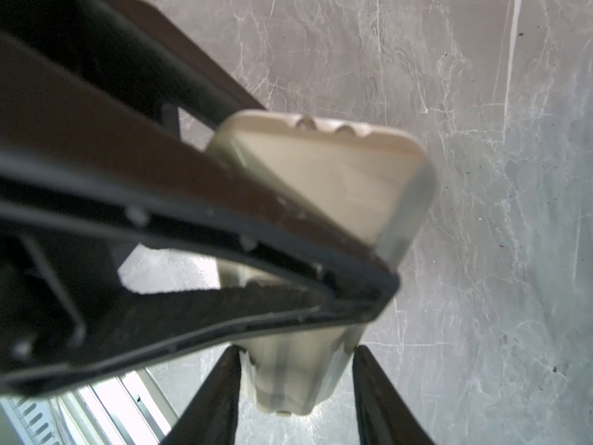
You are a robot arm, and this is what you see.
In this image, the depth of point (445, 375) is roughly 22 cm.
In this image, the depth of point (476, 240) is roughly 21 cm.
In this image, the depth of point (288, 15) is roughly 23 cm.
In this image, the depth of point (485, 66) is roughly 21 cm.
In this image, the depth of point (577, 56) is roughly 21 cm.
In this image, the depth of point (342, 91) is roughly 23 cm.
Relative to the camera, point (438, 31) sits at a depth of 22 cm.
The Euclidean distance from point (288, 15) to point (342, 91) measures 9 cm.
